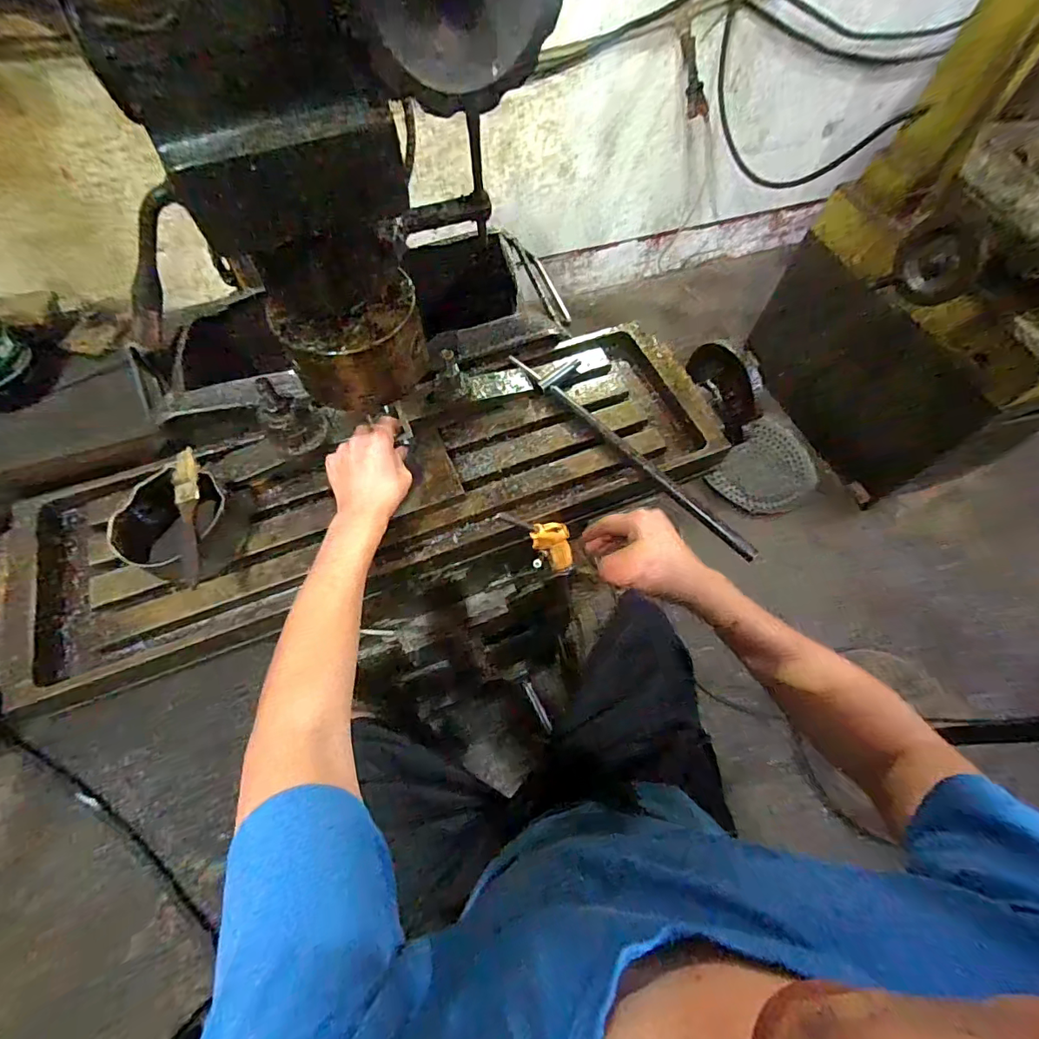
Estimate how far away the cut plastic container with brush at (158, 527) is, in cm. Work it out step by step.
Edge pixels: (108, 521), (254, 521)
Physical span across the line of sight ≈ 15.2 cm
Apparent span = 254 - 108 = 146 px
Focal length ≈ 490 px
Depth = focal length · physical span / apparent span = 490 · 15.2 / 146 = 51.0 cm
